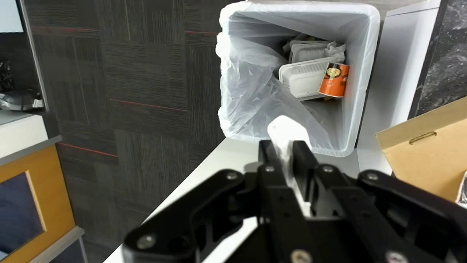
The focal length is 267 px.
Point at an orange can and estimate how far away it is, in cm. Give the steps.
Pixel: (333, 81)
Edges: (331, 96), (337, 63)
Span in pixels = √((337 − 331)² + (96 − 63)²) = 34 px
Physical span ≈ 11.7 cm
Depth = focal length × physical span ÷ span in pixels = 267 × 11.7 ÷ 34 = 91.9 cm
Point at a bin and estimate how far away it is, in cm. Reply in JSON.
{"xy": [372, 54], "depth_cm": 61.7}
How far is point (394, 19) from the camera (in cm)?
91.8
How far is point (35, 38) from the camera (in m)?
2.025
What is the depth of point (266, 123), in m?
0.811
